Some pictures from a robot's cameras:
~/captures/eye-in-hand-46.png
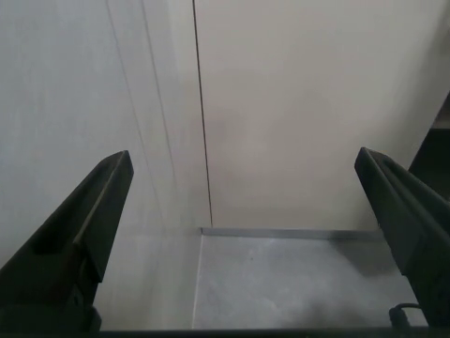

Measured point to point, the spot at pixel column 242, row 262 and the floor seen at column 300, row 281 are 144 mm apart.
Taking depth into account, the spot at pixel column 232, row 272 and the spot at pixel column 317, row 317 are 211 mm apart.
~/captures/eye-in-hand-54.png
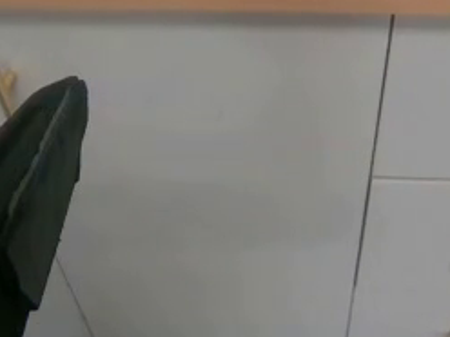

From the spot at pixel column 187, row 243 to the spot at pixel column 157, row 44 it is 274 mm.
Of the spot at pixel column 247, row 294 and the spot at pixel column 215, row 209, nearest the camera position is the spot at pixel column 215, row 209.
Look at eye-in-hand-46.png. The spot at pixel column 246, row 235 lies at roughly 791 mm from the camera.
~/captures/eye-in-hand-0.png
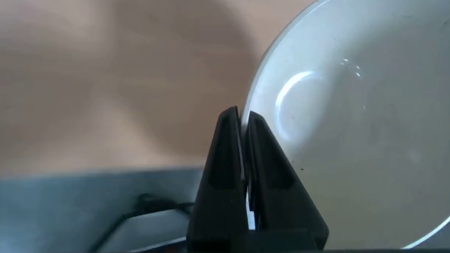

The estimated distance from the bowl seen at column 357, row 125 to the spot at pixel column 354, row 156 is 23 mm.
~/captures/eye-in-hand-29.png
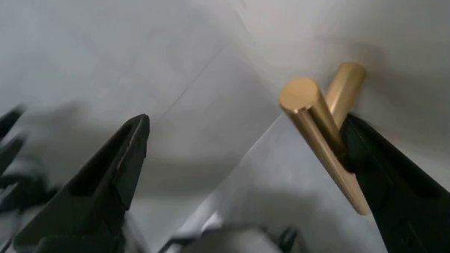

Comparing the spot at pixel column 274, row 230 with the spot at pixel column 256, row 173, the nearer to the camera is the spot at pixel column 274, row 230.
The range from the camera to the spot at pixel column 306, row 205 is 708 mm.
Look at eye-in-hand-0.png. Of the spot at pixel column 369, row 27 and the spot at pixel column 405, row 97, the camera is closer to the spot at pixel column 369, row 27.
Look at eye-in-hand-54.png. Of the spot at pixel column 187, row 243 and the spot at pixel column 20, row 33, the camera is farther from the spot at pixel column 187, row 243.
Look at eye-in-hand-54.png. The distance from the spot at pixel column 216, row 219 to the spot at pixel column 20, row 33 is 276 mm.
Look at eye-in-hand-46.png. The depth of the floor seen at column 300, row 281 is 719 mm.
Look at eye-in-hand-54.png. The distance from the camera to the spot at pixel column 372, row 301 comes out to 733 mm.
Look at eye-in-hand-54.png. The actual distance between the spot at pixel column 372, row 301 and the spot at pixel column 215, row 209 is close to 249 mm.
